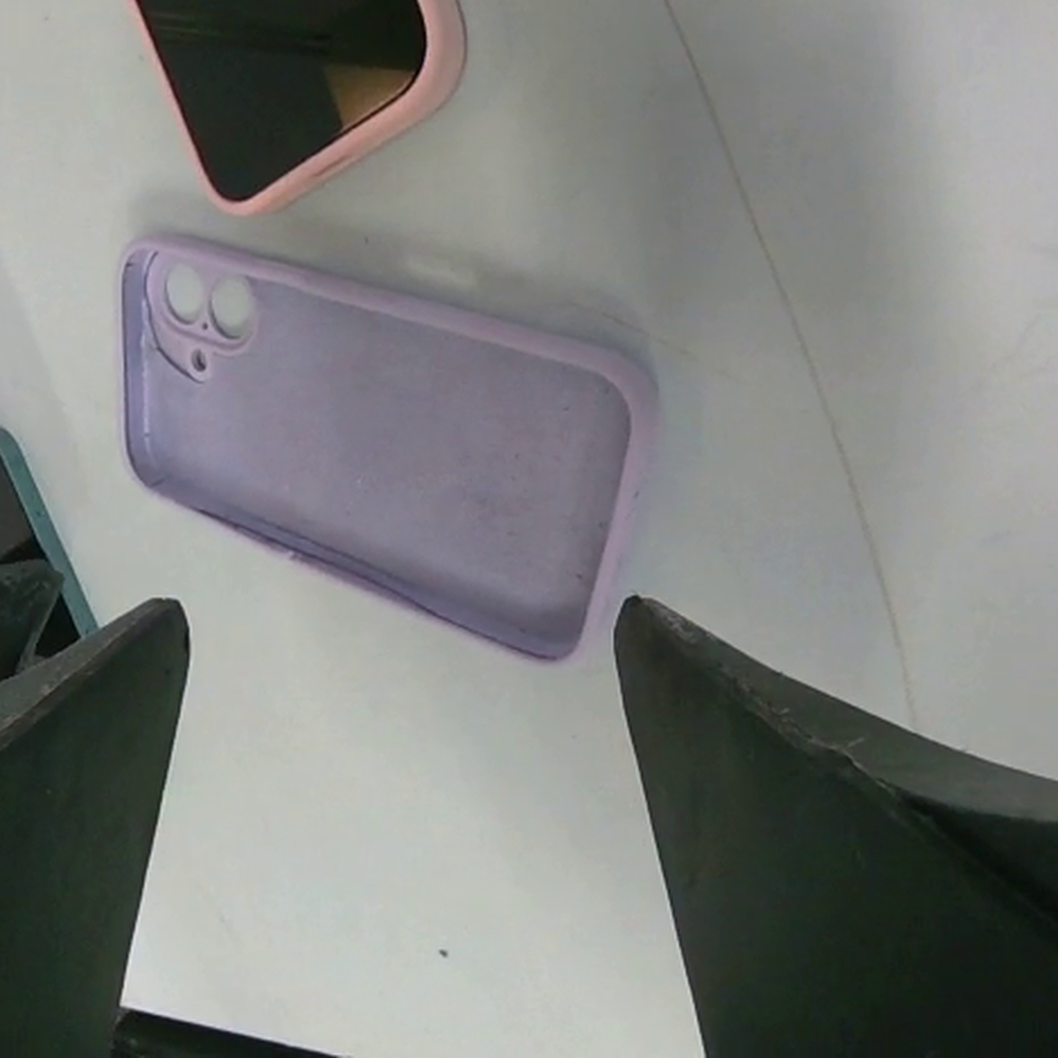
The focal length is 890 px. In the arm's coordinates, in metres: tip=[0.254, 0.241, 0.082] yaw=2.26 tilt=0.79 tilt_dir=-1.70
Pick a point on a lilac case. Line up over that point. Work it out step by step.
Lilac case: pixel (445, 454)
Where the gripper would land: (568, 516)
Error right in the image ≈ -0.032 m
Error up in the image ≈ 0.010 m
Image right, in the arm's axes = (cos(yaw), sin(yaw)) = (cos(2.26), sin(2.26)) = (-0.636, 0.772)
Image up, in the arm's axes = (-sin(yaw), cos(yaw)) = (-0.772, -0.636)
Move = error right × image right + error up × image up = -0.032 × (-0.636, 0.772) + 0.010 × (-0.772, -0.636) = (0.013, -0.031) m
Target = tip + move = (0.254, 0.241) + (0.013, -0.031) = (0.267, 0.210) m
Distance to move = √(0.013² + (-0.031)²) = 0.034 m
Lined up before the move (within 0.02 m)? 0.034 ≥ 0.02, so no
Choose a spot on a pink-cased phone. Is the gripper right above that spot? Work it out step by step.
Pink-cased phone: pixel (445, 55)
Where the gripper would land: (568, 516)
Error right in the image ≈ -0.026 m
Error up in the image ≈ 0.095 m
Image right, in the arm's axes = (cos(yaw), sin(yaw)) = (cos(2.26), sin(2.26)) = (-0.636, 0.772)
Image up, in the arm's axes = (-sin(yaw), cos(yaw)) = (-0.772, -0.636)
Move = error right × image right + error up × image up = -0.026 × (-0.636, 0.772) + 0.095 × (-0.772, -0.636) = (-0.057, -0.080) m
Target = tip + move = (0.254, 0.241) + (-0.057, -0.080) = (0.197, 0.161) m
Distance to move = √((-0.057)² + (-0.080)²) = 0.098 m
Lined up (within 0.02 m)? 0.098 ≥ 0.02, so no
